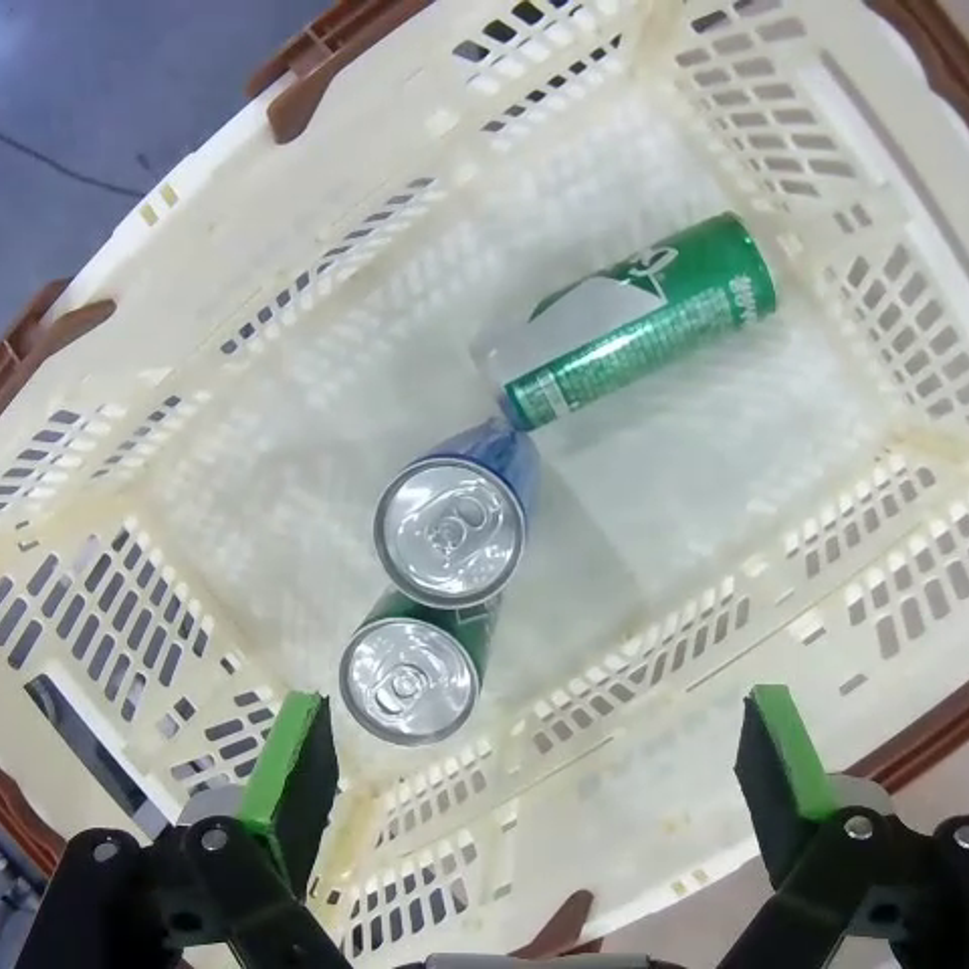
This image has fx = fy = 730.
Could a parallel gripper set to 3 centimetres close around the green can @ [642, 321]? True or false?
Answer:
false
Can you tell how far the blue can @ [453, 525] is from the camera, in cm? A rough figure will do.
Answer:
Depth: 24 centimetres.
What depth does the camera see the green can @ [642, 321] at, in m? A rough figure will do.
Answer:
Roughly 0.30 metres from the viewpoint.
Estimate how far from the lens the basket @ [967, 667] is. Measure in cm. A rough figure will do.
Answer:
18 centimetres or so.
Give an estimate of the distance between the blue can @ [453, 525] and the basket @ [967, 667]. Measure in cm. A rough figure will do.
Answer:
About 17 centimetres apart.
